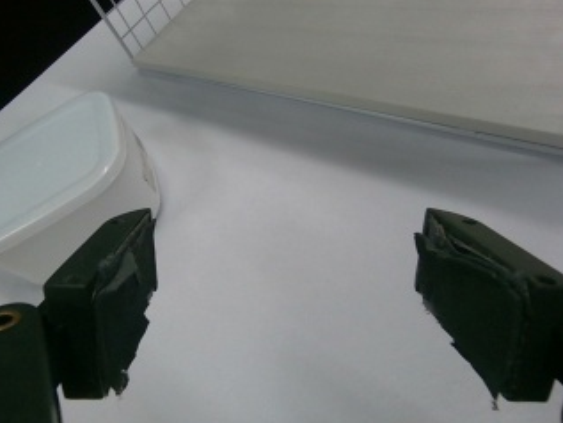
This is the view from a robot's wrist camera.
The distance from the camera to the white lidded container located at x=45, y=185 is 235mm.
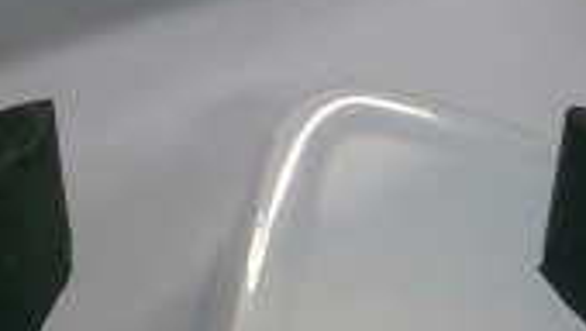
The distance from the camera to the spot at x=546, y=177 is 197mm.
